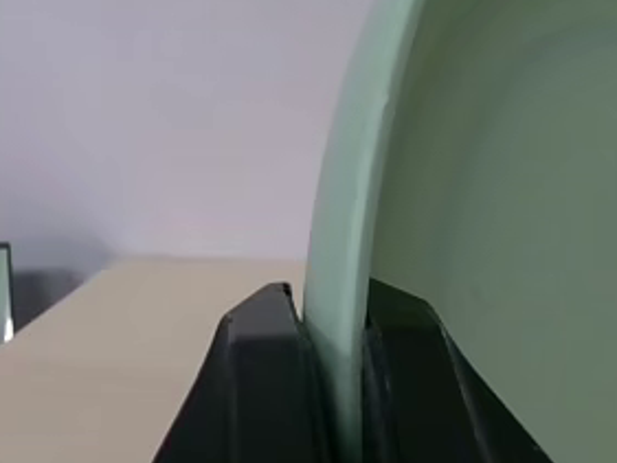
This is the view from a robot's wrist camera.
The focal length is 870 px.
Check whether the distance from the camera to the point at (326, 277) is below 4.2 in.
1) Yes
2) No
1
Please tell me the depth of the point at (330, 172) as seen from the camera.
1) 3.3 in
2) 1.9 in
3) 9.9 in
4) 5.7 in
1
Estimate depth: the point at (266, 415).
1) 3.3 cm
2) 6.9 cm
2
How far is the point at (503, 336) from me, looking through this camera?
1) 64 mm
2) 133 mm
2
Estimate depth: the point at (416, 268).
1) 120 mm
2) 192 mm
1
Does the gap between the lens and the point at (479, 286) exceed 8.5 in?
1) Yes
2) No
2
